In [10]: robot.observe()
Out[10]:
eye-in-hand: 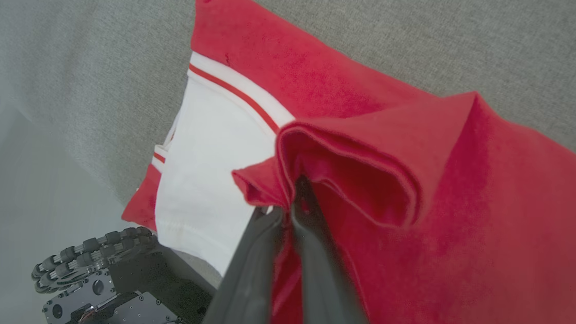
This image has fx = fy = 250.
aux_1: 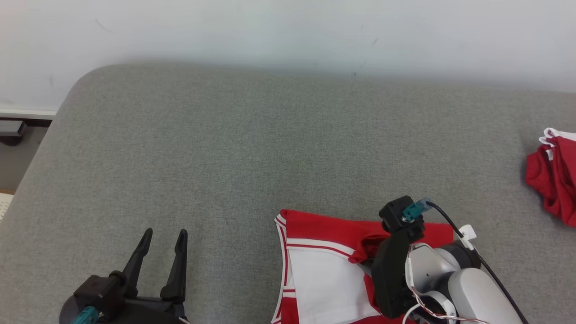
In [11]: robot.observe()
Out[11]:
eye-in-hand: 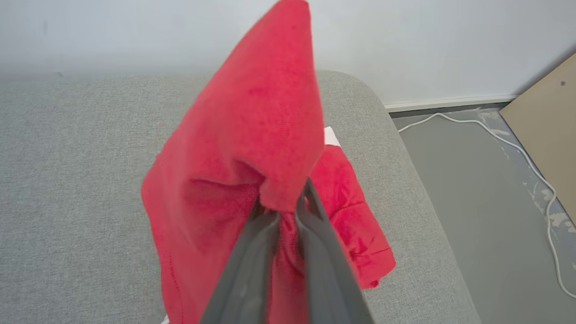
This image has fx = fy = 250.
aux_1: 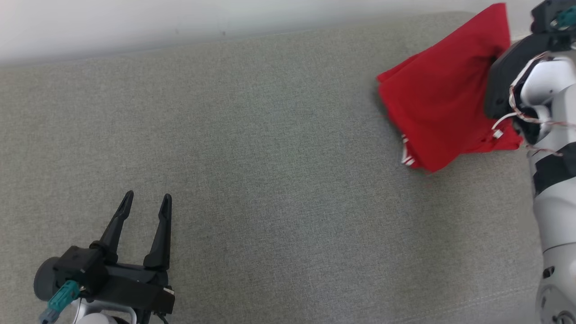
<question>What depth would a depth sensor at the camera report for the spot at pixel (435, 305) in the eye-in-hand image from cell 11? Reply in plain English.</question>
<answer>I'd estimate 9.5 inches.</answer>
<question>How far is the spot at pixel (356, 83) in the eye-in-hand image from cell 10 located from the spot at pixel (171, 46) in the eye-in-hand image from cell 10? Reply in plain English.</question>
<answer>Around 5.3 inches.</answer>
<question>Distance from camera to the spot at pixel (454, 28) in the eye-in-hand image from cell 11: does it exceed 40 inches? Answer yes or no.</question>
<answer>No</answer>
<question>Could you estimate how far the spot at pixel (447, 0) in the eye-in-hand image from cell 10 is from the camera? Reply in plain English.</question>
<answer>About 5.6 inches from the camera.</answer>
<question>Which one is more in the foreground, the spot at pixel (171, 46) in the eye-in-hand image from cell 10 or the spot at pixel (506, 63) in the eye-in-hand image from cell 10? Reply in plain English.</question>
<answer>The spot at pixel (506, 63) in the eye-in-hand image from cell 10 sits closer.</answer>
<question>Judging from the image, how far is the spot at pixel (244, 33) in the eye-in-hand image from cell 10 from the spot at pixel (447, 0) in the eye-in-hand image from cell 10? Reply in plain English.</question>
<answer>My estimate is 4.7 inches.</answer>
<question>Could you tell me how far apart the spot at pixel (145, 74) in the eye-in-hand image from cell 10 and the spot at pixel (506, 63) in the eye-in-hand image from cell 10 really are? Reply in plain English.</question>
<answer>I'd say 9.0 inches.</answer>
